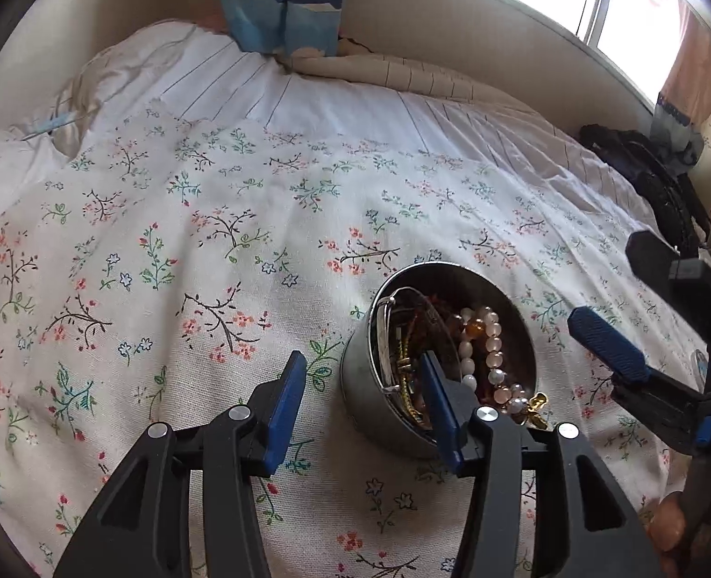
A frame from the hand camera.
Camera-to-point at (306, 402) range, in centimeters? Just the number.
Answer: 13.1
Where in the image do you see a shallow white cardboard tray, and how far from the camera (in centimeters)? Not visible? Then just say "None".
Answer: None
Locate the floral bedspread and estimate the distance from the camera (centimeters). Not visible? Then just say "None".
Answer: (175, 262), 17.8 cm
